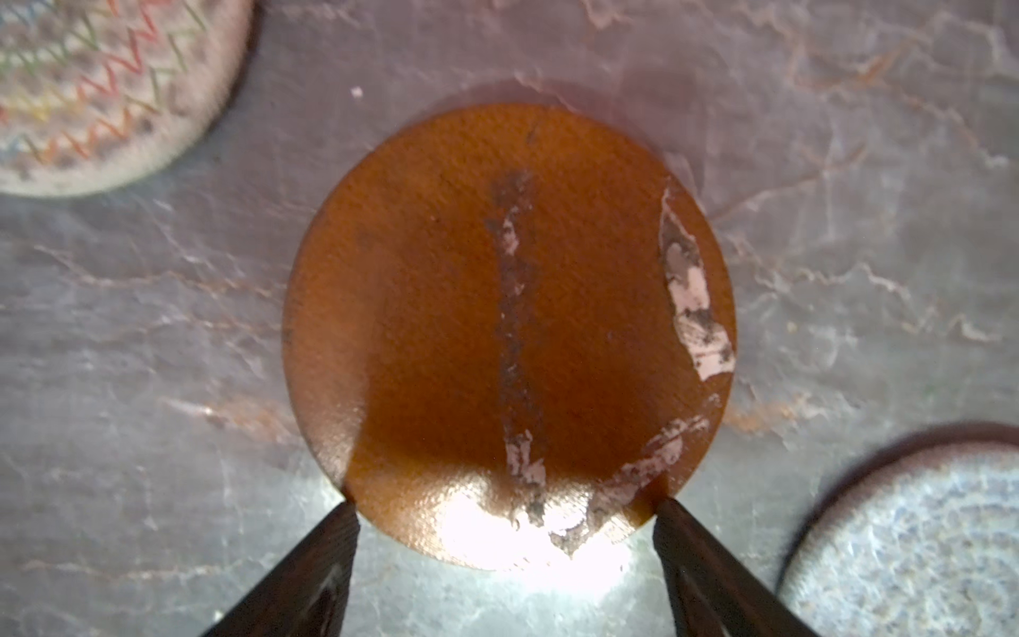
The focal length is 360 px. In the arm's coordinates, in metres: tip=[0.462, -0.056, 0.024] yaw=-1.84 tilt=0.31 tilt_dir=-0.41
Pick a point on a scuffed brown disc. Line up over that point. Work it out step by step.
Scuffed brown disc: at (507, 330)
Where the gripper would land: (505, 518)
Gap right in the image ≈ 0.000 m
Gap up in the image ≈ 0.048 m
Image right, in the arm's axes = (cos(yaw), sin(yaw)) = (cos(-1.84), sin(-1.84)) = (-0.266, -0.964)
Image up, in the arm's axes = (-sin(yaw), cos(yaw)) = (0.964, -0.266)
Move = gap right × image right + gap up × image up = 0.000 × (-0.266, -0.964) + 0.048 × (0.964, -0.266) = (0.046, -0.013) m
New position = tip + move = (0.462, -0.056) + (0.046, -0.013) = (0.508, -0.069) m
Length of the move = √(0.046² + (-0.013)²) = 0.048 m
Lined up to begin with (within 0.02 m)? 0.048 ≥ 0.02, so no
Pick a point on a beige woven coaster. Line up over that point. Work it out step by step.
Beige woven coaster: at (99, 94)
Where the gripper would land: (505, 518)
Gap right in the image ≈ -0.090 m
Gap up in the image ≈ 0.098 m
Image right, in the arm's axes = (cos(yaw), sin(yaw)) = (cos(-1.84), sin(-1.84)) = (-0.266, -0.964)
Image up, in the arm's axes = (-sin(yaw), cos(yaw)) = (0.964, -0.266)
Move = gap right × image right + gap up × image up = -0.090 × (-0.266, -0.964) + 0.098 × (0.964, -0.266) = (0.118, 0.061) m
New position = tip + move = (0.462, -0.056) + (0.118, 0.061) = (0.580, 0.005) m
Length of the move = √(0.118² + 0.061²) = 0.133 m
Lined up to begin with (within 0.02 m)? 0.133 ≥ 0.02, so no
